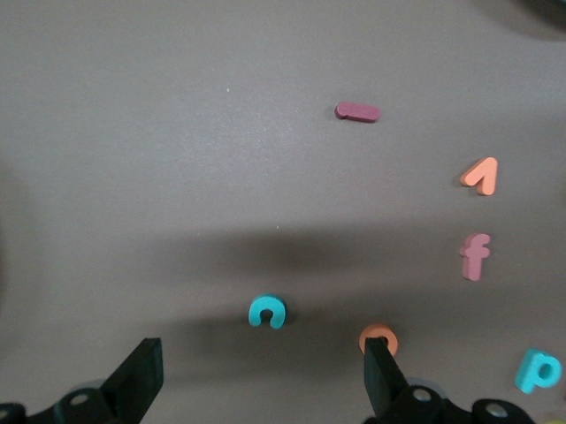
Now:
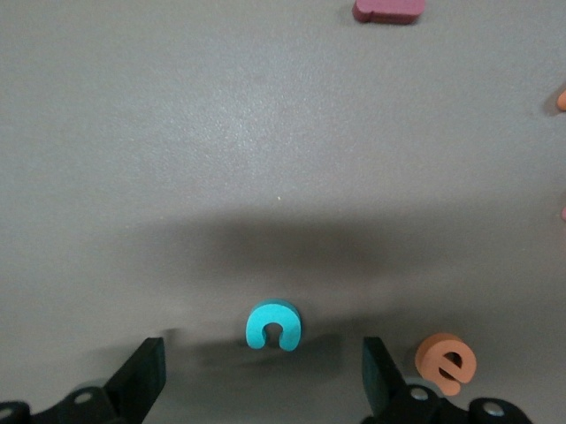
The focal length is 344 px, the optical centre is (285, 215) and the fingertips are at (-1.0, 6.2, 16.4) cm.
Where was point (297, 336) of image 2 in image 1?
[282, 319]
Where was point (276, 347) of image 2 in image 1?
[267, 326]
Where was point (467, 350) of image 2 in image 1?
[392, 336]
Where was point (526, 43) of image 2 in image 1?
[443, 141]
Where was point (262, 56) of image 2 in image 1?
[275, 130]
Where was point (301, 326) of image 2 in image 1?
[285, 312]
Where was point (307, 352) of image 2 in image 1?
[287, 329]
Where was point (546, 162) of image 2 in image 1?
[451, 216]
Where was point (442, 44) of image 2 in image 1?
[390, 136]
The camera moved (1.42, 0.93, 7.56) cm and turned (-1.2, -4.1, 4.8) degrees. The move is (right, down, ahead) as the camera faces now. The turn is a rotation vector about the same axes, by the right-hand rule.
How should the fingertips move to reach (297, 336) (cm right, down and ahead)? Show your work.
Same point in image 1: (282, 319)
Lens distortion: small
Without the rotation = (282, 319) rotated by (1.2, 4.1, -4.8) degrees = (315, 310)
Parallax in y = 310 - 336 = -26 px
Pixels from centre = 310 - 215 = 95 px
Depth = (focal length * move down - pixels from centre * move ahead) / parallax = (344 * 0.93 - 95 * 7.56) / (-26) = (319.92 - 718.2) / (-26) = -398.28 / (-26) = 15.3 cm
Right of the camera = (x - centre x) * depth / focal length = (297 - 285) * 15.3 / 344 = 0.5 cm
Down from the camera = (y - centre y) * depth / focal length = (336 - 215) * 15.3 / 344 = 5.4 cm
From the fingertips = (right, down, depth) - fingertips = (0.5, 5.4, 15.3) - (-1.0, 6.2, 16.4) = (1.5, -0.8, -1.1) cm
If I closed now, would that point be between the fingertips? yes
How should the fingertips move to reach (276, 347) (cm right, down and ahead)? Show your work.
Same point in image 1: (267, 326)
Lens distortion: small
Without the rotation = (267, 326) rotated by (1.2, 4.1, -4.8) degrees = (301, 318)
Parallax in y = 318 - 347 = -29 px
Pixels from centre = 318 - 215 = 103 px
Depth = (focal length * move down - pixels from centre * move ahead) / parallax = (344 * 0.93 - 103 * 7.56) / (-29) = (319.92 - 778.68) / (-29) = -458.76 / (-29) = 15.8 cm
Right of the camera = (x - centre x) * depth / focal length = (276 - 285) * 15.8 / 344 = -0.4 cm
Down from the camera = (y - centre y) * depth / focal length = (347 - 215) * 15.8 / 344 = 6.1 cm
From the fingertips = (right, down, depth) - fingertips = (-0.4, 6.1, 15.8) - (-1.0, 6.2, 16.4) = (0.6, -0.1, -0.6) cm
If I closed now, would that point be between the fingertips? yes
